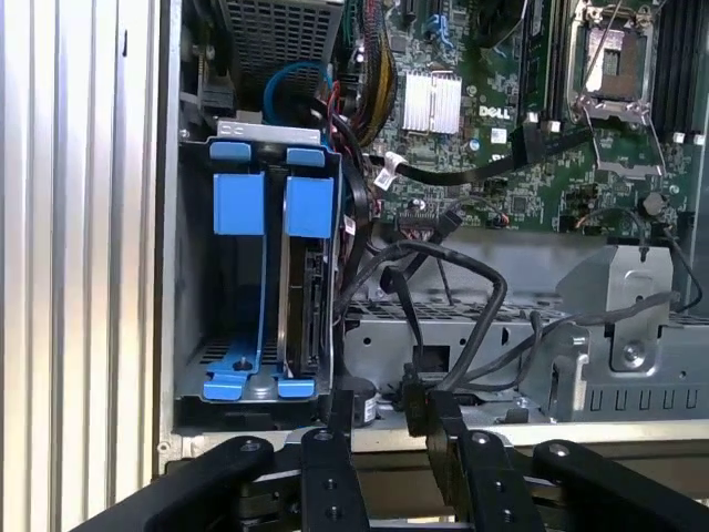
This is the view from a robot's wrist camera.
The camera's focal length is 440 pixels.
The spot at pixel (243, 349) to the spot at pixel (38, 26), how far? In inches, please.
10.7 inches
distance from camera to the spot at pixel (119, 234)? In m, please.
0.322 meters
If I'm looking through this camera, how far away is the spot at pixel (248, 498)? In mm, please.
100 millimeters
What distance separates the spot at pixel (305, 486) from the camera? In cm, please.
9.1 centimeters
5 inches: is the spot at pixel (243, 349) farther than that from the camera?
yes
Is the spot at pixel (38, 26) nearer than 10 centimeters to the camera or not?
no
